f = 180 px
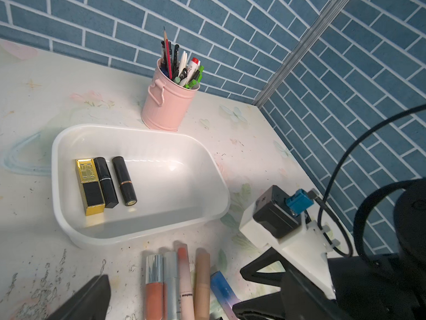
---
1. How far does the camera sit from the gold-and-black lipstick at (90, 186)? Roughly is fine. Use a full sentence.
The gold-and-black lipstick at (90, 186) appears at a camera distance of 236 mm.
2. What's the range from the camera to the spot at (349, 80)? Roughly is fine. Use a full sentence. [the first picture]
Judging by eye, the spot at (349, 80) is 666 mm from the camera.
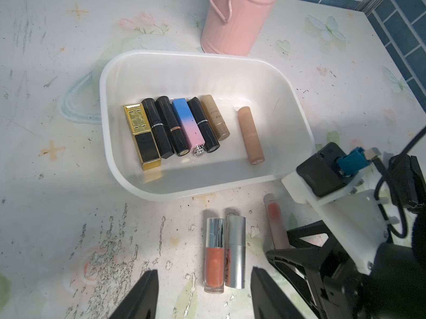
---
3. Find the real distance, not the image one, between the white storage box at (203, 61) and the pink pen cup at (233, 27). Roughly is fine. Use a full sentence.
Measured point to point, the white storage box at (203, 61) and the pink pen cup at (233, 27) are 82 mm apart.
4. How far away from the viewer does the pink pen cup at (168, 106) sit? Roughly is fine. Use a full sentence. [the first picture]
The distance between the lens and the pink pen cup at (168, 106) is 373 mm.
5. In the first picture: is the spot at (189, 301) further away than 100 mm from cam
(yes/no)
yes
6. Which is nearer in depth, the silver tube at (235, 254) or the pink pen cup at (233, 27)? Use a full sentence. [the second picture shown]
Weighing the silver tube at (235, 254) against the pink pen cup at (233, 27) for camera distance, the nearer is the silver tube.
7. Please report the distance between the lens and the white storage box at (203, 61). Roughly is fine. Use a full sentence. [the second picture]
Along the camera's viewing axis, the white storage box at (203, 61) is 244 mm out.
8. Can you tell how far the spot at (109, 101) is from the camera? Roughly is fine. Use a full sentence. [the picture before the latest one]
From the lens, the spot at (109, 101) is about 384 mm away.
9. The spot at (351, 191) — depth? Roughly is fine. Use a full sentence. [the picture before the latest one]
The distance from the camera to the spot at (351, 191) is 663 mm.
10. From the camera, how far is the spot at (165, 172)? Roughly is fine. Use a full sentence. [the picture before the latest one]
The distance from the camera to the spot at (165, 172) is 353 mm.
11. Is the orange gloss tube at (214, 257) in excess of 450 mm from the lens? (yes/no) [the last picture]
no
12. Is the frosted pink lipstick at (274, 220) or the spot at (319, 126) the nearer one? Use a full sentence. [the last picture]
From the camera's viewpoint, the closer of the frosted pink lipstick at (274, 220) and the spot at (319, 126) is the frosted pink lipstick at (274, 220).
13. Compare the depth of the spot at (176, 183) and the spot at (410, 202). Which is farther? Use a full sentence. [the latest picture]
In terms of distance to the camera, between the spot at (176, 183) and the spot at (410, 202) the larger belongs to the spot at (410, 202).
